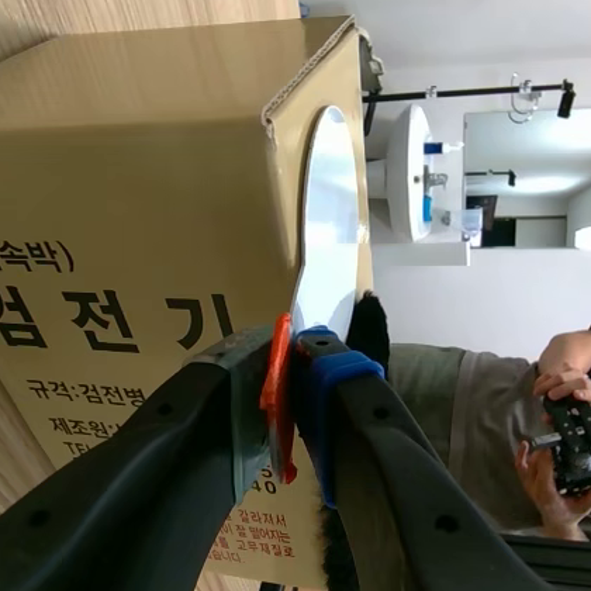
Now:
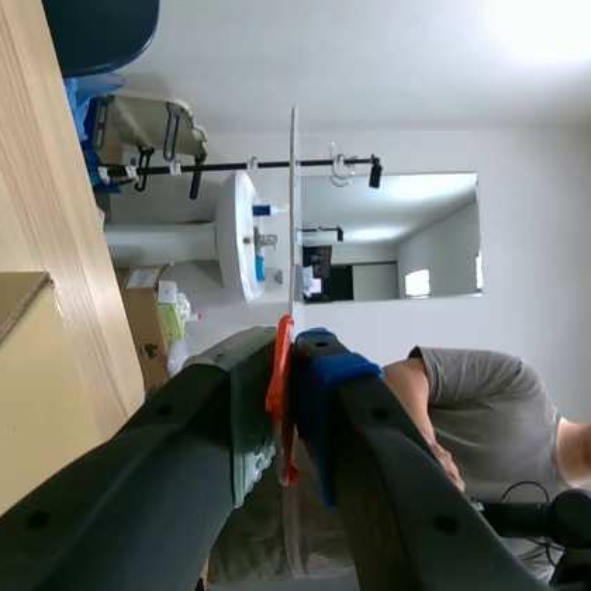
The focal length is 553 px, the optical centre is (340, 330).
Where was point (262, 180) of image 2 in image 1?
[435, 117]
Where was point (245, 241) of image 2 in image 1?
[415, 180]
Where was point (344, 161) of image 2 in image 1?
[531, 87]
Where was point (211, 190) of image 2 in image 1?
[384, 127]
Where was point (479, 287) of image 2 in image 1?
out of view
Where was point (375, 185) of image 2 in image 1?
[564, 114]
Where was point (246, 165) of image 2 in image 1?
[426, 94]
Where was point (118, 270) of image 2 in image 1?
hidden
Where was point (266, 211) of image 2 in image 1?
[438, 149]
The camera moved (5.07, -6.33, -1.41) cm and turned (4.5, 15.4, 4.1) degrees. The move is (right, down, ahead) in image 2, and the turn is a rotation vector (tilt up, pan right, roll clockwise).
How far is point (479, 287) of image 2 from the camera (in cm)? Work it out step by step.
Same point in image 1: out of view, so can't triangulate
Depth by eye ~ 253.9 cm
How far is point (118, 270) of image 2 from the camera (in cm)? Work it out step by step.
Same point in image 1: hidden, so can't triangulate
Depth by eye ~ 215.3 cm
